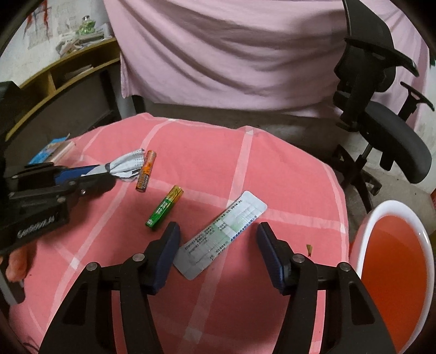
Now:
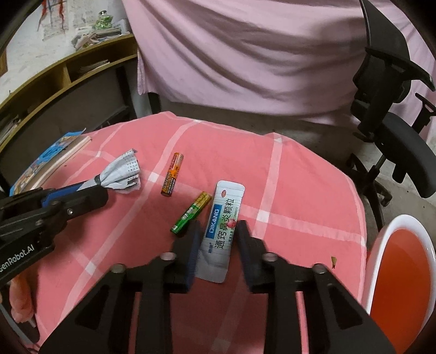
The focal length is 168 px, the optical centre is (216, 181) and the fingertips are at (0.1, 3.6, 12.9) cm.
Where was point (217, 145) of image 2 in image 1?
[188, 141]
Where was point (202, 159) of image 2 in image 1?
[174, 155]
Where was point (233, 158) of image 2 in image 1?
[203, 152]
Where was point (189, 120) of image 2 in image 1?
[164, 119]
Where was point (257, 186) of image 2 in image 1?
[226, 177]
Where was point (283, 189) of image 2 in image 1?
[252, 179]
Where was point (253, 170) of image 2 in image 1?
[222, 162]
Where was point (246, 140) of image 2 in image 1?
[217, 135]
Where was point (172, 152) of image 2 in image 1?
[145, 150]
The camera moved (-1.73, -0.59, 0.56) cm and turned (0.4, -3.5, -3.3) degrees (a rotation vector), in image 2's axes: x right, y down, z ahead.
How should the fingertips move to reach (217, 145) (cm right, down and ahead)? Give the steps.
Same point in image 1: (188, 141)
Lens distortion: small
With the camera's turn undone = (188, 141) rotated by (-0.4, 3.5, 3.3) degrees = (201, 141)
Shift in x = 201 − 217 = -16 px
Pixels from centre = 201 − 216 = -15 px
Depth = (focal length × move right − pixels from centre × move ahead) / shift = (168 × (-1.73) − (-15) × 0.56) / (-16) = (-290.64 − (-8.4)) / (-16) = -282.24 / (-16) = 17.6 cm
Right of the camera = (x − centre x) × depth / focal length = (217 − 216) × 17.6 / 168 = 0.1 cm
Down from the camera = (y − centre y) × depth / focal length = (145 − 181) × 17.6 / 168 = -3.8 cm
From the fingertips = (right, down, depth) − fingertips = (0.1, -3.8, 17.6) − (0.1, 3.6, 12.9) = (0.0, -7.4, 4.7) cm
Would closing now pinch that exact spot? no
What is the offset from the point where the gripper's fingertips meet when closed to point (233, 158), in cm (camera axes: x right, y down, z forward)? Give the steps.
Same point in image 1: (203, 152)
Lens distortion: small
With the camera's turn undone = (203, 152) rotated by (-0.4, 3.5, 3.3) degrees = (215, 153)
Shift in x = 215 − 233 = -18 px
Pixels from centre = 215 − 216 = -1 px
Depth = (focal length × move right − pixels from centre × move ahead) / shift = (168 × (-1.73) − (-1) × 0.56) / (-18) = (-290.64 − (-0.56)) / (-18) = -290.08 / (-18) = 16.1 cm
Right of the camera = (x − centre x) × depth / focal length = (233 − 216) × 16.1 / 168 = 1.6 cm
Down from the camera = (y − centre y) × depth / focal length = (158 − 181) × 16.1 / 168 = -2.2 cm
From the fingertips = (right, down, depth) − fingertips = (1.6, -2.2, 16.1) − (0.1, 3.6, 12.9) = (1.5, -5.8, 3.2) cm
Would closing now pinch that exact spot? no
